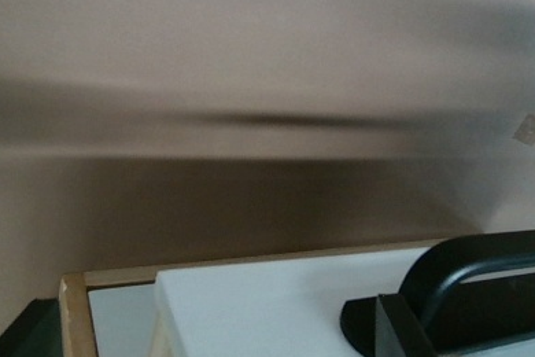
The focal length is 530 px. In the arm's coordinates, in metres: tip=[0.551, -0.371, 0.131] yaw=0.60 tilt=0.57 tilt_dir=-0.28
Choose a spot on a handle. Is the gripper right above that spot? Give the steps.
Handle: at (462, 257)
Where the gripper would land: (132, 104)
Gap right in the picture ~ 0.080 m
Gap up in the picture ~ 0.001 m
Picture right, in the arm's axes = (cos(yaw), sin(yaw)) = (cos(0.60), sin(0.60)) = (0.825, 0.565)
Picture up, in the arm's axes = (-sin(yaw), cos(yaw)) = (-0.565, 0.825)
Move = gap right * picture right + gap up * picture up = 0.080 * (0.825, 0.565) + 0.001 * (-0.565, 0.825) = (0.065, 0.046) m
New position = tip + move = (0.551, -0.371) + (0.065, 0.046) = (0.616, -0.325) m
Distance to move = sqrt(0.065**2 + 0.046**2) = 0.080 m
Lined up (within 0.02 m)? 0.080 >= 0.02, so no
